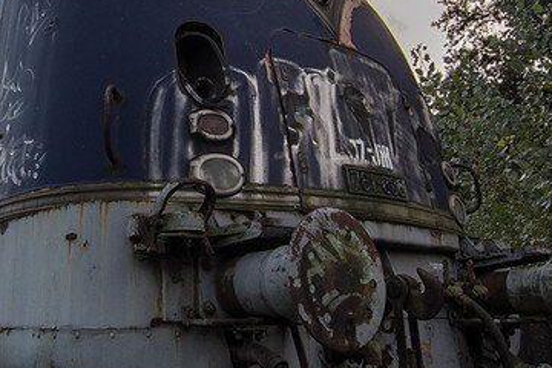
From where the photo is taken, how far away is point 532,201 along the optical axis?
7.19 metres

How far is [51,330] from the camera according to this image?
2.66 metres

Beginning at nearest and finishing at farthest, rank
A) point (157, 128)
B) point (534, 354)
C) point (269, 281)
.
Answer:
point (269, 281) < point (157, 128) < point (534, 354)

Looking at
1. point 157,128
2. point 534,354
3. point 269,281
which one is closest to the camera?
point 269,281

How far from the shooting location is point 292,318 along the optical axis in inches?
90.9

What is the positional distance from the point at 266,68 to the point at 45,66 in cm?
114

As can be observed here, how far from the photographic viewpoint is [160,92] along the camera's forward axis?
297cm

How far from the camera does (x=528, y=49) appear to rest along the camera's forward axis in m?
8.15

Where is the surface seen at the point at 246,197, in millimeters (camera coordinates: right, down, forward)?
(-149, 56, 3009)

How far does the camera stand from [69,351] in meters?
2.61

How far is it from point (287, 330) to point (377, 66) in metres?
1.92

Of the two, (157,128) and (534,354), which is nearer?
(157,128)

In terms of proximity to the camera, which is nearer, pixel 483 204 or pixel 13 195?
pixel 13 195

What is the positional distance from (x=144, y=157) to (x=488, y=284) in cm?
196

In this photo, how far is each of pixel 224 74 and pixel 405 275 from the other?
1289 millimetres

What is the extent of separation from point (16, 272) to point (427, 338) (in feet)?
6.68

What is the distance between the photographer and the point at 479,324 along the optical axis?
3558 mm

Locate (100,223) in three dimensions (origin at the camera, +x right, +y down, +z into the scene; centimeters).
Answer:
(-75, 17, 269)

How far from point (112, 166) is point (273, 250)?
2.72 feet

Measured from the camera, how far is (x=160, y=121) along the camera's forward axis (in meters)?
2.93

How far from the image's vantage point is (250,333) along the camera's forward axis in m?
2.77

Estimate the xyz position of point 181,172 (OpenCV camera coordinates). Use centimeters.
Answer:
(-43, -5, 288)

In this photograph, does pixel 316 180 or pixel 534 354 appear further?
pixel 534 354
